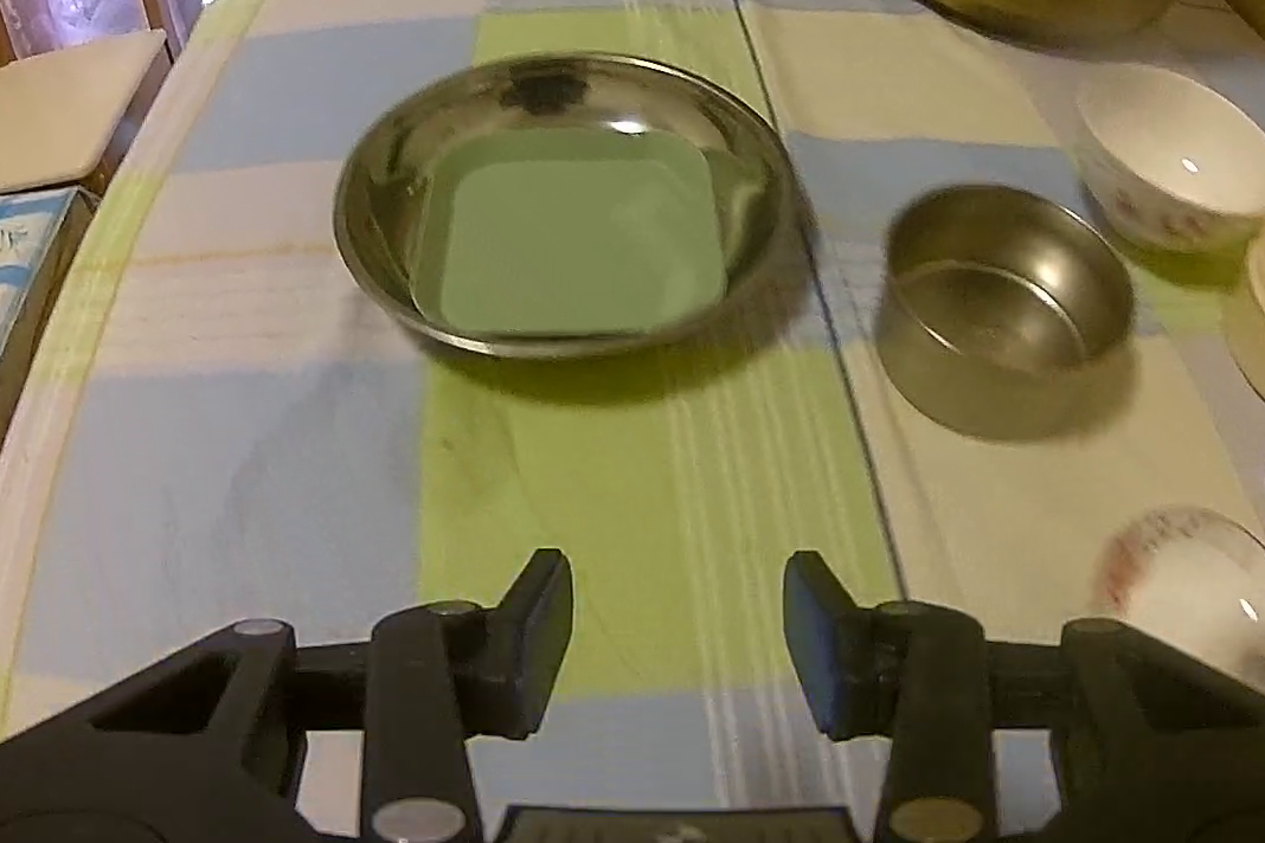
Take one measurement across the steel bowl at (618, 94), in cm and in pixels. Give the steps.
True span ≈ 21.4 cm
Edges: (333, 222), (797, 190)
Span in the image = sqrt((797 - 333)^2 + (222 - 190)^2) = 465 px
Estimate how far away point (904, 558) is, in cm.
32.2
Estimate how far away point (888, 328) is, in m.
0.359
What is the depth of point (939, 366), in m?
0.339
